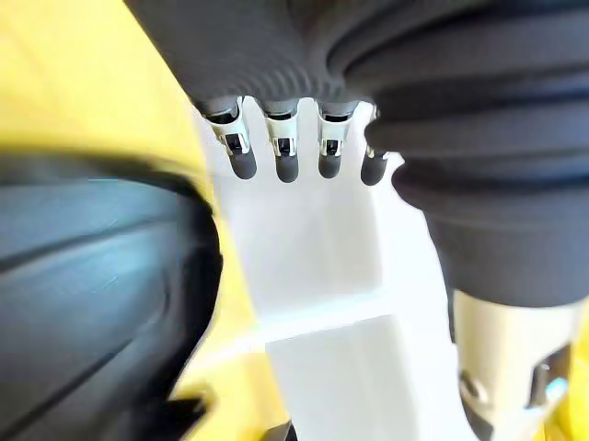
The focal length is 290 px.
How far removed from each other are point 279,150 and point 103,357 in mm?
169

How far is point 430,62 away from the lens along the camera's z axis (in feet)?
0.17

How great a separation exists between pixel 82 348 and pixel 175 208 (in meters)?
0.12

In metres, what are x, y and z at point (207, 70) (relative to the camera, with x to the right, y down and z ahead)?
(-0.026, -0.047, 0.081)

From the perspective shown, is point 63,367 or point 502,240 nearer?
point 502,240

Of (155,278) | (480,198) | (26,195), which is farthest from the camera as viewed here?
(155,278)

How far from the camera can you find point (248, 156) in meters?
0.17

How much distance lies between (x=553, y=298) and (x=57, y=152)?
25.2cm

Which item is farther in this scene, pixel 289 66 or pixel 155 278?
pixel 155 278

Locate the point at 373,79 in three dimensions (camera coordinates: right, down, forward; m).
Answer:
(0.015, -0.033, 0.061)

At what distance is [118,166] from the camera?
0.702 ft

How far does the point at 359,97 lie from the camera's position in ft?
0.23

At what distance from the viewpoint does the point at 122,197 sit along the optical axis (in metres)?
0.21

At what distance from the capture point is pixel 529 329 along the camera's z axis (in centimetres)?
6.9

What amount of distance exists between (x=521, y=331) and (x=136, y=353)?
8.57 inches

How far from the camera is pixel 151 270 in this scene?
22.3cm

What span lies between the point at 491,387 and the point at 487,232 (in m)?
0.05

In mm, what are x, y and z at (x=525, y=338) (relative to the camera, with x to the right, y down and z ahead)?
(55, 25, 70)

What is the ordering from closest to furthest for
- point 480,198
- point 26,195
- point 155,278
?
point 480,198
point 26,195
point 155,278

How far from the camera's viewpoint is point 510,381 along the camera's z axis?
79mm

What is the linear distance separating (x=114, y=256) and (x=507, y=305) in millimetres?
225

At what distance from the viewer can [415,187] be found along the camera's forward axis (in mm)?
70

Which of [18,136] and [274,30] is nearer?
[274,30]
